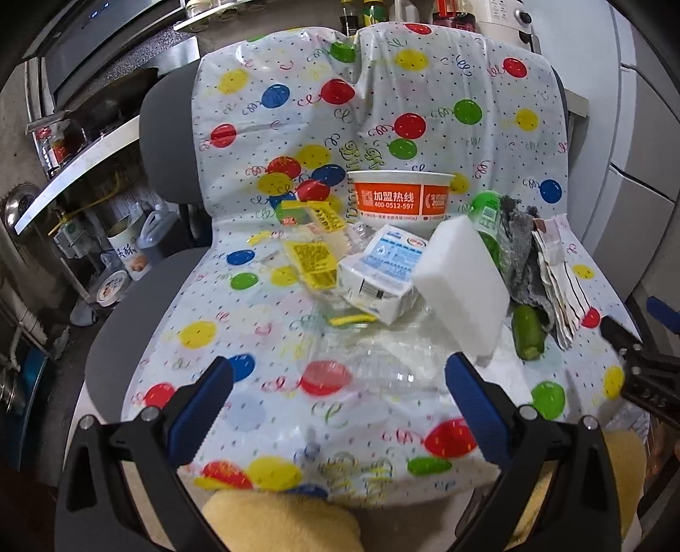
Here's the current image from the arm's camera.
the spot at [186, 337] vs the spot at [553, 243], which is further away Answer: spot at [186, 337]
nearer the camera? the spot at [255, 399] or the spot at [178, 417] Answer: spot at [178, 417]
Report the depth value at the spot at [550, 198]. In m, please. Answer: 0.345
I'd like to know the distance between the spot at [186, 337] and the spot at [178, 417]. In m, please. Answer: 0.260
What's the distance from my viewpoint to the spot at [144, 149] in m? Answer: 0.340
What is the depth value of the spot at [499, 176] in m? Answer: 0.349
